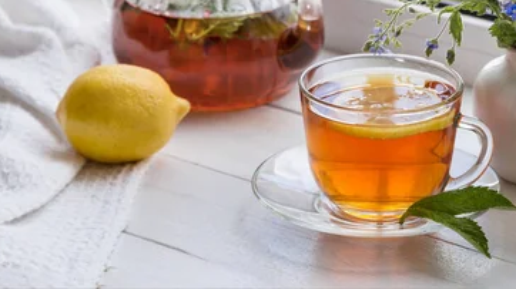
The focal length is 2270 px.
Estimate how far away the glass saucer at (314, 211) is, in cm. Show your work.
Opposite edges: (250, 182), (500, 188)
Real size ≈ 14.2 cm
Size in the image = sqrt((500 - 250)^2 + (188 - 182)^2) = 250 px
Distance from the camera = focal length * real size / size in the image = 2270 * 14.2 / 250 = 128.9 cm
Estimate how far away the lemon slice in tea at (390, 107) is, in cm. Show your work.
Opposite edges: (314, 96), (452, 109)
Real size ≈ 7.7 cm
Size in the image = sqrt((452 - 314)^2 + (109 - 96)^2) = 139 px
Distance from the camera = focal length * real size / size in the image = 2270 * 7.7 / 139 = 125.7 cm
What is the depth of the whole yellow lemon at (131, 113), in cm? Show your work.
Opposite edges: (56, 111), (190, 111)
Real size ≈ 7.9 cm
Size in the image = 190 - 56 = 134 px
Distance from the camera = focal length * real size / size in the image = 2270 * 7.9 / 134 = 133.8 cm
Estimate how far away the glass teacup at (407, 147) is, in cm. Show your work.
Opposite edges: (305, 139), (492, 139)
Real size ≈ 10.4 cm
Size in the image = 492 - 305 = 187 px
Distance from the camera = focal length * real size / size in the image = 2270 * 10.4 / 187 = 126.2 cm
